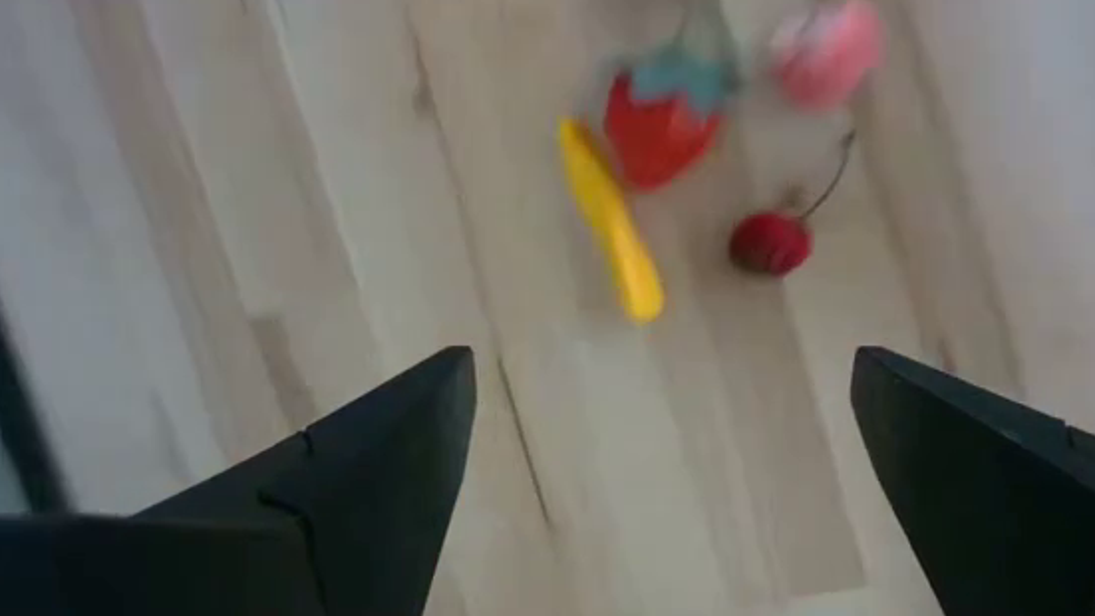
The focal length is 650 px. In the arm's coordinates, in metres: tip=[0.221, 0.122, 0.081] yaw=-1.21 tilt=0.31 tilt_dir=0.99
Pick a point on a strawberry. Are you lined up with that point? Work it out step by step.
Strawberry: pixel (660, 124)
Going straight down, the gripper lands at: (711, 292)
Offset right in the image ~ -0.013 m
Offset up in the image ~ 0.049 m
Image right, in the arm's axes = (cos(yaw), sin(yaw)) = (cos(-1.21), sin(-1.21)) = (0.353, -0.936)
Image up, in the arm's axes = (-sin(yaw), cos(yaw)) = (0.936, 0.353)
Move = offset right * image right + offset up * image up = -0.013 * (0.353, -0.936) + 0.049 * (0.936, 0.353) = (0.041, 0.029) m
New position = tip + move = (0.221, 0.122) + (0.041, 0.029) = (0.262, 0.151) m
Distance to move = sqrt(0.041**2 + 0.029**2) = 0.050 m
Lined up (within 0.02 m)? 0.050 >= 0.02, so no
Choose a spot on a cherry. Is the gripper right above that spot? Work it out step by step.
Cherry: pixel (770, 241)
Going straight down, the gripper lands at: (711, 292)
Offset right in the image ~ 0.017 m
Offset up in the image ~ 0.017 m
Image right, in the arm's axes = (cos(yaw), sin(yaw)) = (cos(-1.21), sin(-1.21)) = (0.353, -0.936)
Image up, in the arm's axes = (-sin(yaw), cos(yaw)) = (0.936, 0.353)
Move = offset right * image right + offset up * image up = 0.017 * (0.353, -0.936) + 0.017 * (0.936, 0.353) = (0.022, -0.010) m
New position = tip + move = (0.221, 0.122) + (0.022, -0.010) = (0.243, 0.112) m
Distance to move = sqrt(0.022**2 + (-0.010)**2) = 0.024 m
Lined up (within 0.02 m)? 0.024 >= 0.02, so no
